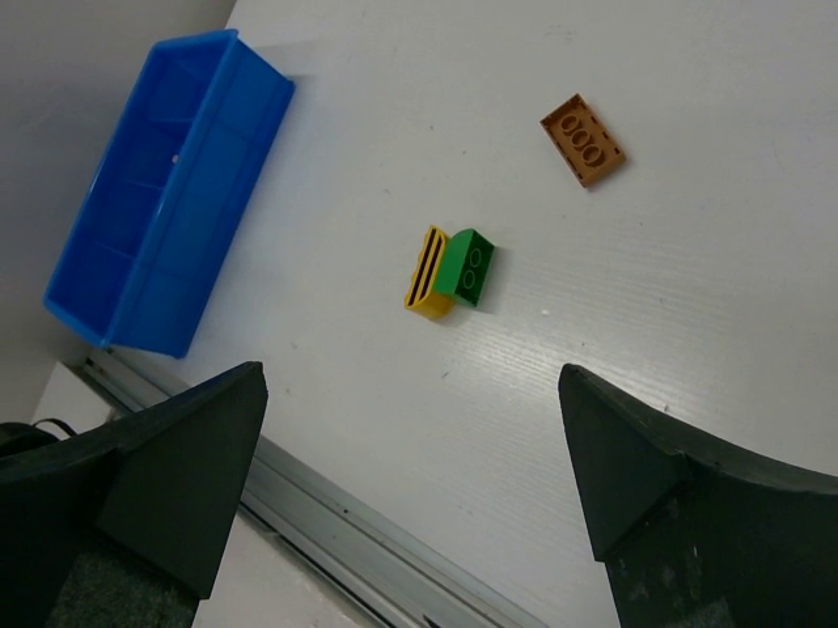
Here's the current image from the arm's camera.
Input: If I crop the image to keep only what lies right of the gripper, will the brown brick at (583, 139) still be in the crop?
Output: Yes.
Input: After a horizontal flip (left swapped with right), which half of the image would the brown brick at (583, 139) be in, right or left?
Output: Left.
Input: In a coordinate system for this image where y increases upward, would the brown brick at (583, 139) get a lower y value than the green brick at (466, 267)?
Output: No.
